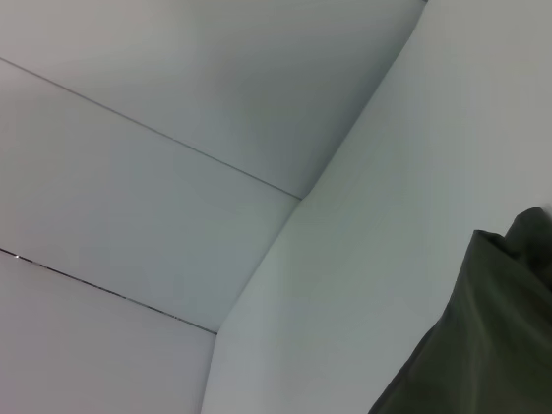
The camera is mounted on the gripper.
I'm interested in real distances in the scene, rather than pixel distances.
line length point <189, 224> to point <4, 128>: 354mm.
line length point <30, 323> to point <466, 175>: 865mm.
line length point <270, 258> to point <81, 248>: 366mm.
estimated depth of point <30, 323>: 1097mm.
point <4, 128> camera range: 1004mm.
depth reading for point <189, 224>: 1124mm.
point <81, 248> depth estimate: 1153mm.
